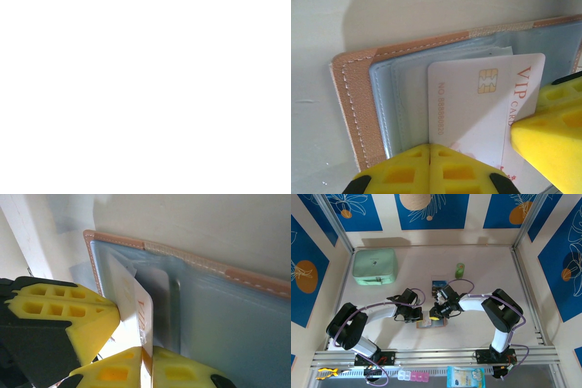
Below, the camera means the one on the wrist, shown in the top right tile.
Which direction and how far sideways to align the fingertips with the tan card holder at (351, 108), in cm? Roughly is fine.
3 cm left or so.
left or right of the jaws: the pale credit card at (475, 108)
The answer is right.
